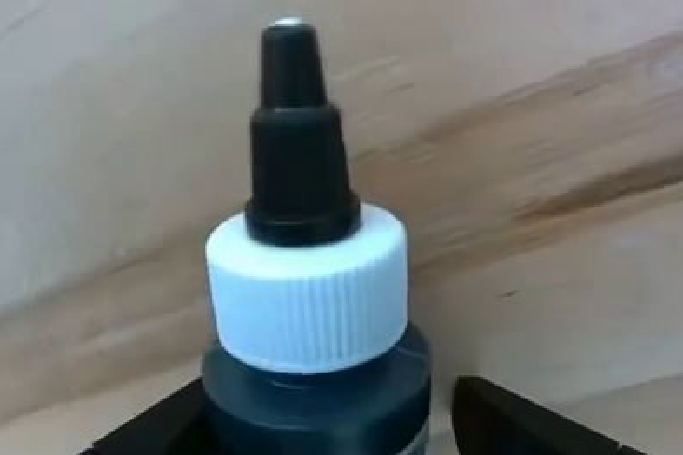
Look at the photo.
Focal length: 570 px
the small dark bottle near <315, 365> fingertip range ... 1.6in
